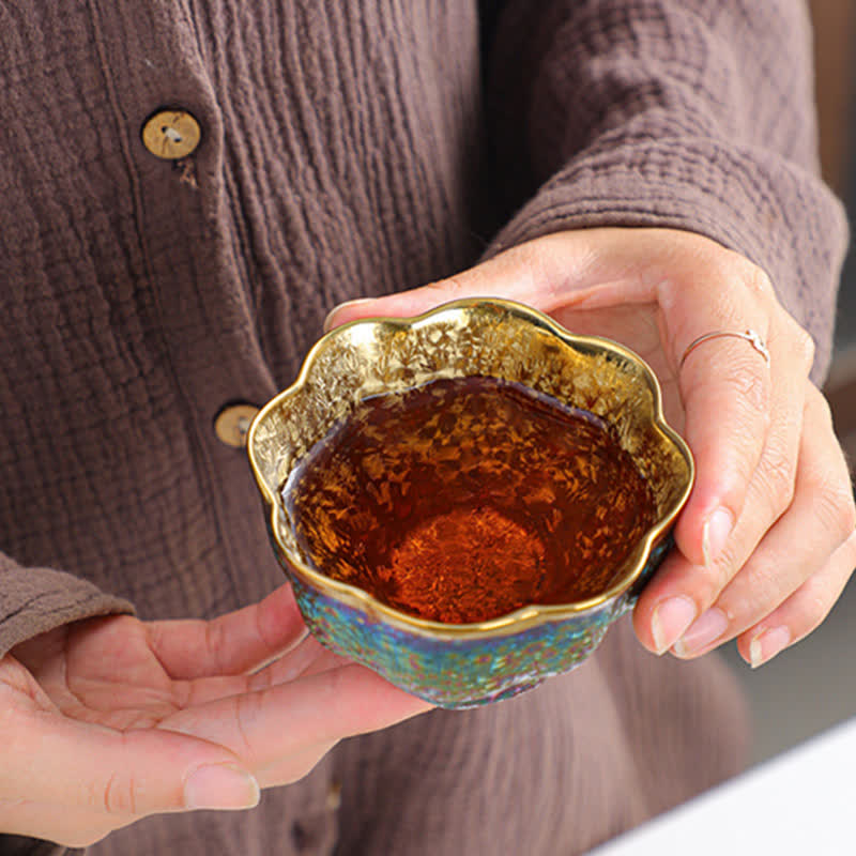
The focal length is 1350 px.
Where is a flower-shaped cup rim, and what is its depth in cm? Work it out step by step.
Location: (523, 612)
Opposite edges: (266, 503), (693, 464)
Span in the image = sqrt((693 - 266)^2 + (503 - 464)^2) = 429 px
Real span: about 8.0 cm
Depth = focal length * real span / span in the image = 1350 * 8.0 / 429 = 25.2 cm
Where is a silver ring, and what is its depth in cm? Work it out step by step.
Location: (733, 334)
Opposite edges: (687, 346), (763, 340)
Span in the image = sqrt((763 - 687)^2 + (346 - 340)^2) = 76 px
Real span: about 1.7 cm
Depth = focal length * real span / span in the image = 1350 * 1.7 / 76 = 30.2 cm
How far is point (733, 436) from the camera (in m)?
0.281
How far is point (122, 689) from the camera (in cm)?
30.7
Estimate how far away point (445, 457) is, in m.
0.303
